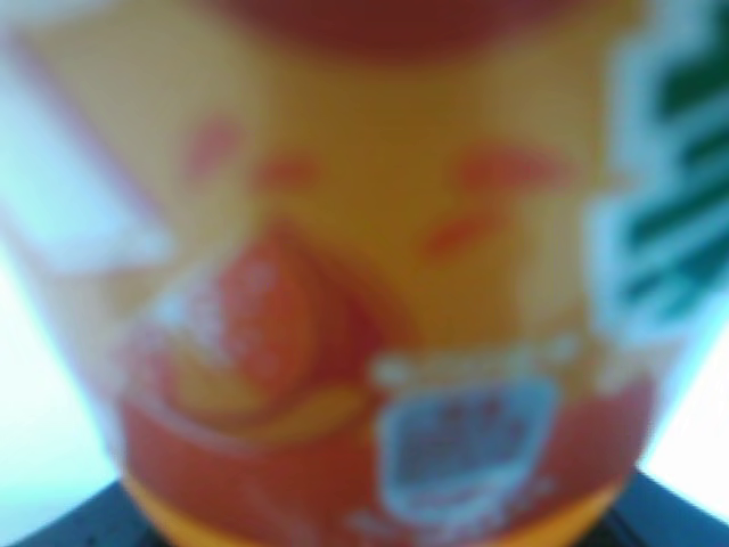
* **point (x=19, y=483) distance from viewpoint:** 15 cm
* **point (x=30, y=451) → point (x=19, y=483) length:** 1 cm
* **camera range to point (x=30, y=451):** 16 cm
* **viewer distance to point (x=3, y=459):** 15 cm
